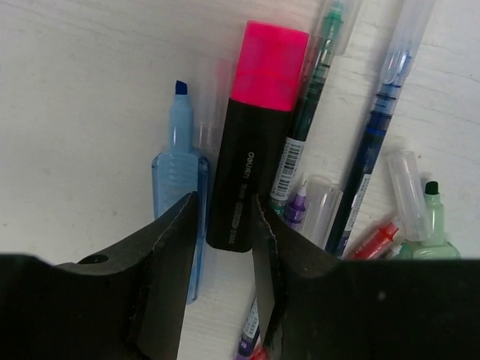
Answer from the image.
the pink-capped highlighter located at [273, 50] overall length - 103 millimetres
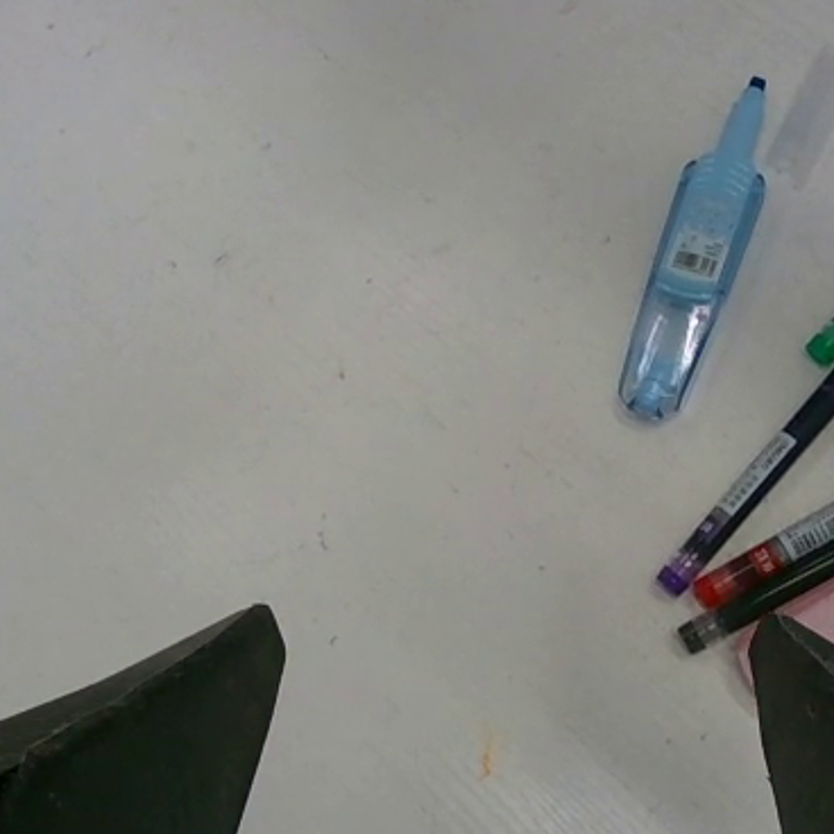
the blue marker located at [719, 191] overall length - 118 millimetres
